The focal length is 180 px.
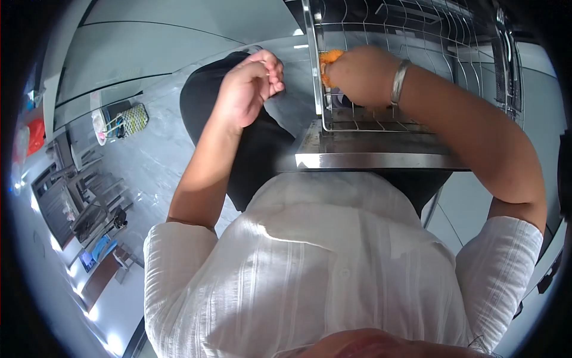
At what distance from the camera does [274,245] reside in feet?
0.474

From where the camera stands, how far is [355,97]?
0.654ft

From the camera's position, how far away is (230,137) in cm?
25.7

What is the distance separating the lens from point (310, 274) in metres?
0.146

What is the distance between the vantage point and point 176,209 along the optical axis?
27.1 centimetres

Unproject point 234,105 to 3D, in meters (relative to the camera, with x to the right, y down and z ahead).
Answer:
(-0.079, -0.095, 0.224)

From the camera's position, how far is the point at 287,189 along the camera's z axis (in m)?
0.250

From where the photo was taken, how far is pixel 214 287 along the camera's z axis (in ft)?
0.421

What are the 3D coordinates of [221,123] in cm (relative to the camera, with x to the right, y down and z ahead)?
(-9.9, -7.4, 23.4)

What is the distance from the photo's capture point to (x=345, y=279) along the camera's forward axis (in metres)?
0.146

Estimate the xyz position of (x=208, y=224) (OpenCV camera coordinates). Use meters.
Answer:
(-0.152, 0.086, 0.299)

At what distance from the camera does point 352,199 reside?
23.2 centimetres
